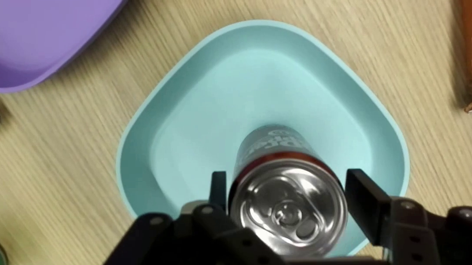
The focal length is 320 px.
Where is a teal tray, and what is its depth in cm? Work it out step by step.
Pixel: (259, 76)
Edges: (126, 127), (380, 102)
Span in pixels = √((380 − 126)² + (127 − 102)²) = 255 px
Physical span ≈ 17.3 cm
Distance from the camera = focal length × physical span / span in pixels = 320 × 17.3 / 255 = 21.7 cm
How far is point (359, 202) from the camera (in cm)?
14.8
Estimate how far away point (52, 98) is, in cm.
25.8
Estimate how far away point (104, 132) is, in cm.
26.1
